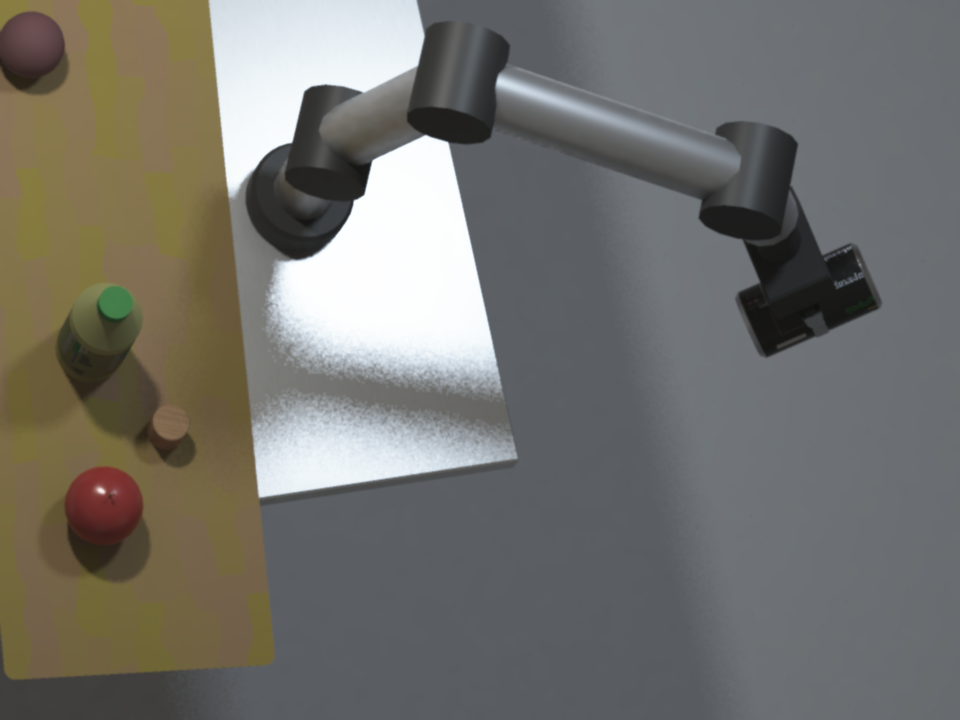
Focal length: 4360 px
Operator: please estimate depth for the can seen at 833,308
In metres, please. Tell me briefly.
Robot: Close to 3.97 m.
Operator: Of the cylinder seen at 168,427 and point 826,378, is the latter farther from the camera?
Robot: yes
Operator: what is distance of the ball seen at 31,44 to the camera
In metres, please. Tell me briefly.
Robot: Close to 3.95 m.
Operator: the depth at the bottle seen at 98,332? In metres, please. Answer in a sentence.
Robot: The bottle seen at 98,332 sits about 3.83 m away.
Operator: What distance separates the bottle seen at 98,332 from the ball seen at 31,44? In metres, please. Tell me briefly.
Robot: About 0.30 m.
